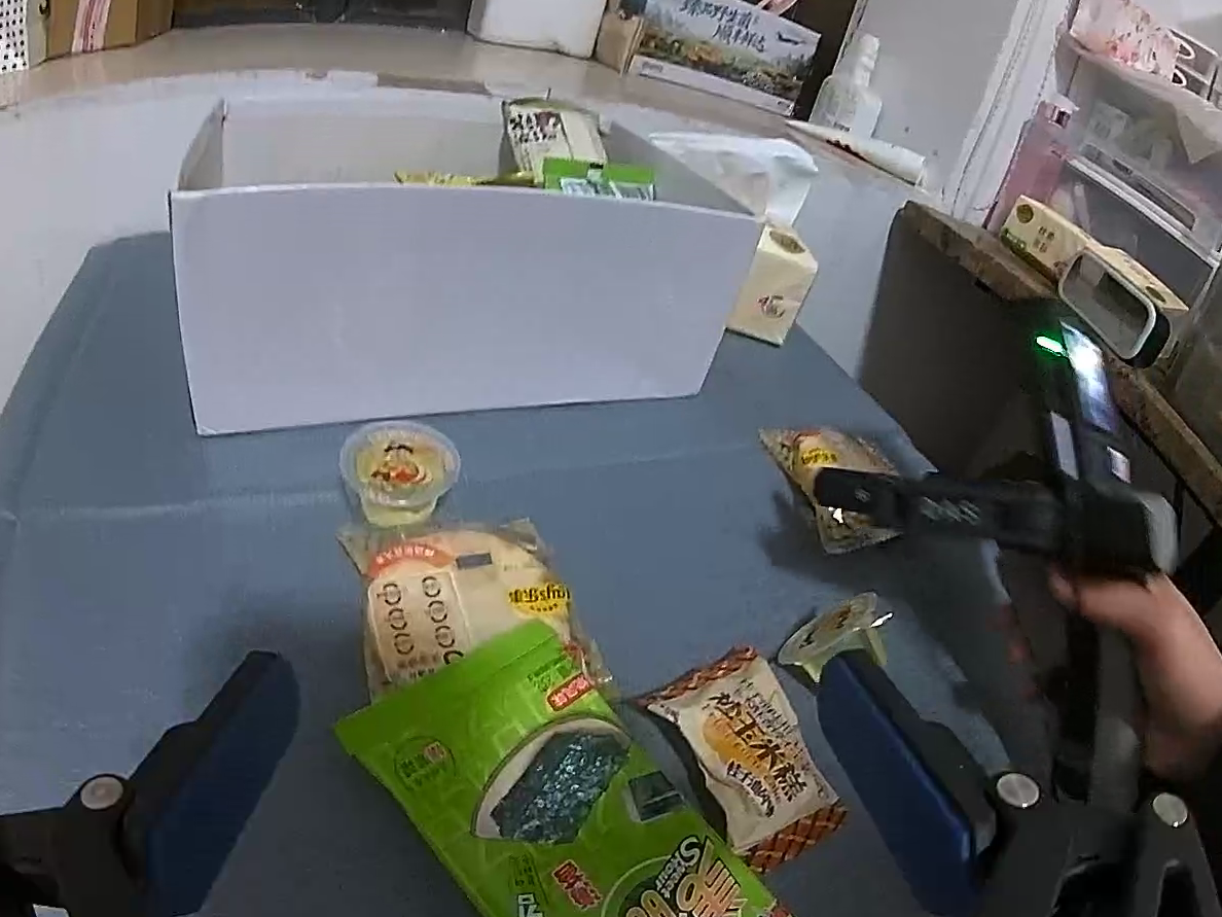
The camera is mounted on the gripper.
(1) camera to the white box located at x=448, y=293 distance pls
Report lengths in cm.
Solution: 26.8 cm
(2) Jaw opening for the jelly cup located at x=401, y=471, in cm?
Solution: 4.6 cm
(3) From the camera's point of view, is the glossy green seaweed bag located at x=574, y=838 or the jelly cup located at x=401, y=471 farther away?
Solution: the jelly cup
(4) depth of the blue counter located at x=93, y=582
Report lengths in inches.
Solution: 7.7 in
